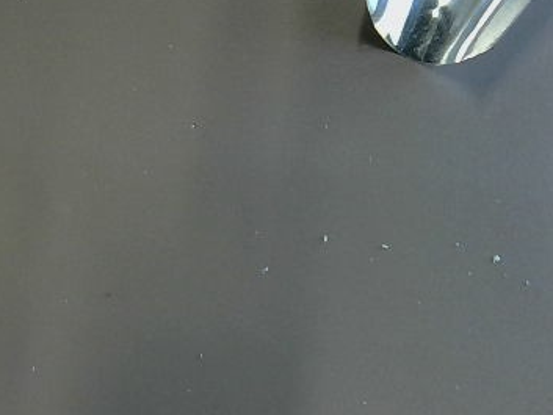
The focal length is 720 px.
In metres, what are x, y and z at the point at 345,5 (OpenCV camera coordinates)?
(0.035, -0.102, 0.365)

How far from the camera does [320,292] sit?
0.350m

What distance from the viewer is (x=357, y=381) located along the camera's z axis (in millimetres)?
344

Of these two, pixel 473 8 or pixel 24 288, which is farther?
pixel 24 288

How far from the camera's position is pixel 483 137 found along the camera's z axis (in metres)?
0.351

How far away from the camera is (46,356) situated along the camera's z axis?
35.7 centimetres

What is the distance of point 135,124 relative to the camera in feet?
1.202

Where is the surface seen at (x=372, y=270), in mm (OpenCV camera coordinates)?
(46, 30, 349)

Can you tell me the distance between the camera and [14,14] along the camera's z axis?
378 millimetres

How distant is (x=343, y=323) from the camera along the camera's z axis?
347 mm

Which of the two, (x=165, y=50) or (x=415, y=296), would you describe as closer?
(x=415, y=296)

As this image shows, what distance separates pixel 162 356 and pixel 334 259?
96mm

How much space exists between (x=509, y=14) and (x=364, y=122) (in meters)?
0.083

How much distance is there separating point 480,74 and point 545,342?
13.1 cm

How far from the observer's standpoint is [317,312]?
1.145 ft

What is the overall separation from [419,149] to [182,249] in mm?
126

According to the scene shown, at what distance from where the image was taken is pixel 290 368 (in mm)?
347

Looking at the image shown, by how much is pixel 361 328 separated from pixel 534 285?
8.4 cm

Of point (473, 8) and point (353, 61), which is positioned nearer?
point (473, 8)

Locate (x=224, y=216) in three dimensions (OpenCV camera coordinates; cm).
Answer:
(-2.6, 0.5, 35.8)

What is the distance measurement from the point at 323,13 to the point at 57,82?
0.142 meters
